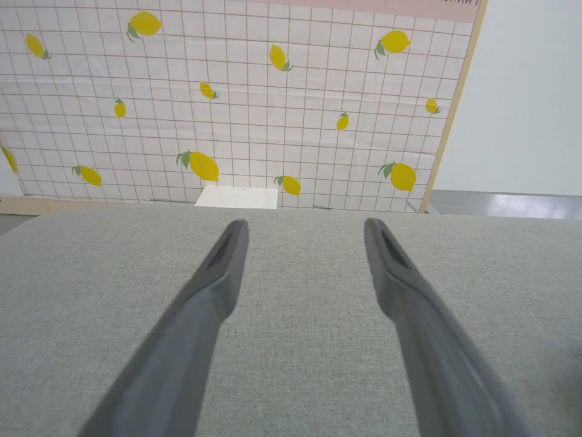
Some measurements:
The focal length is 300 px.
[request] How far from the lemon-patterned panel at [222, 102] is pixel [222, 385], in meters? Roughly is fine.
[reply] About 0.71 m.
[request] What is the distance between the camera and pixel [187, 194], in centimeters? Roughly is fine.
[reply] About 90 cm.
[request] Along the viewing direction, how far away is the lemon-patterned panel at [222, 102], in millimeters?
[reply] About 754 mm.
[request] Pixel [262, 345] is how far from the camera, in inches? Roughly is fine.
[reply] About 8 in.
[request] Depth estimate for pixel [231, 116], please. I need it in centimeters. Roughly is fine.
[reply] About 77 cm.
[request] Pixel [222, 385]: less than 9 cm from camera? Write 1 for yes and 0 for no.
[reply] 0
